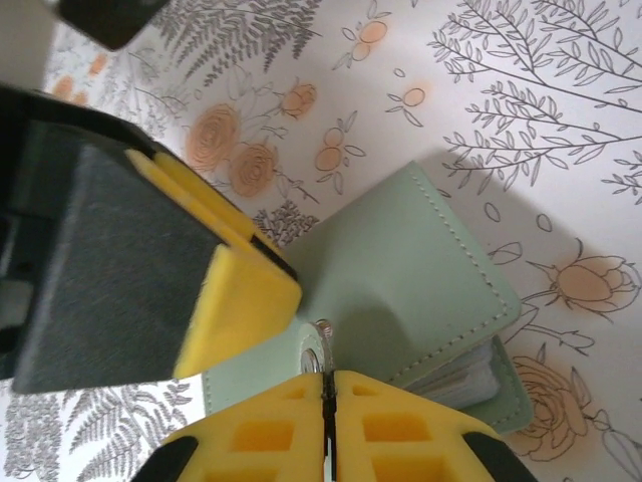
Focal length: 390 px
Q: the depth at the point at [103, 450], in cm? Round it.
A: Roughly 19 centimeters from the viewpoint.
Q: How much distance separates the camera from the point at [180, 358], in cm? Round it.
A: Its depth is about 9 centimeters.
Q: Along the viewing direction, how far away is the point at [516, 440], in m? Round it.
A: Approximately 0.11 meters.
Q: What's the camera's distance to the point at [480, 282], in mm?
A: It's about 95 millimeters away.
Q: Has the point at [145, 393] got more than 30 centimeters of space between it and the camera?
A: No
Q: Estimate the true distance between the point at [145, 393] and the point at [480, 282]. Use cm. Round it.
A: My estimate is 17 centimeters.
